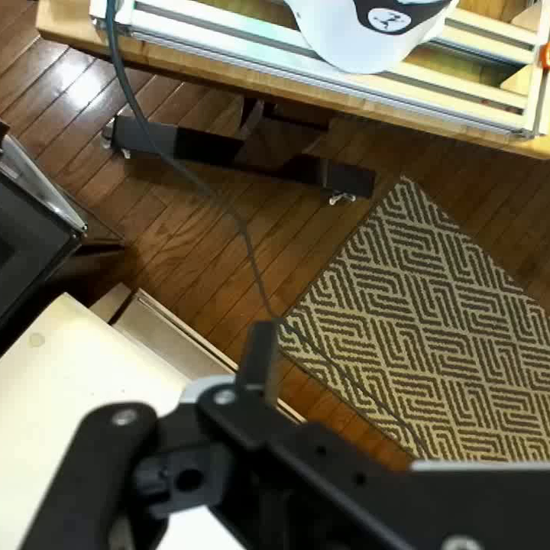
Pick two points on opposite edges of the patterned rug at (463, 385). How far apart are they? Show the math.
Actual size ≈ 58.0 cm
Edge pixels: (404, 451), (539, 304)
Size in the image = √((539 - 404)² + (451 - 304)²) = 200 px
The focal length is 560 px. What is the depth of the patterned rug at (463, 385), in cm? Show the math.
Depth = focal length × actual size / size in the image = 560 × 58.0 / 200 = 162.4 cm
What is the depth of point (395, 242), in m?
1.528
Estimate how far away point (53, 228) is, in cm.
42.4
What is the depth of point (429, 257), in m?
1.554
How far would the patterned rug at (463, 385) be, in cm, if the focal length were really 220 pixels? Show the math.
Depth = focal length × actual size / size in the image = 220 × 58.0 / 200 = 63.8 cm
